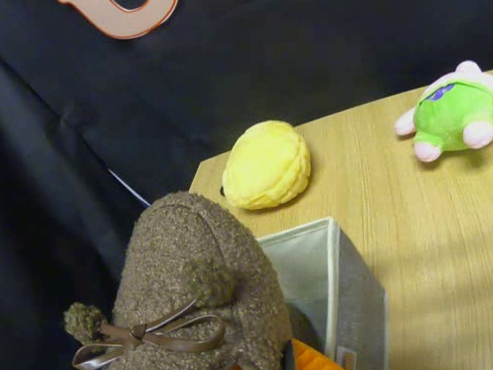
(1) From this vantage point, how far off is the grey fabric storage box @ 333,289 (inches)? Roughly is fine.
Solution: 8 in.
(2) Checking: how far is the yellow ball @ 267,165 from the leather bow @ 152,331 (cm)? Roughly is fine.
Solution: It comes to 41 cm.
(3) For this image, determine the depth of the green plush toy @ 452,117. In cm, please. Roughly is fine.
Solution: Its depth is about 35 cm.
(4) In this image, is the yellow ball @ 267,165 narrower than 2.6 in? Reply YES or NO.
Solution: NO
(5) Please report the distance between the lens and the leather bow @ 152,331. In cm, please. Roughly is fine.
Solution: It's 11 cm away.
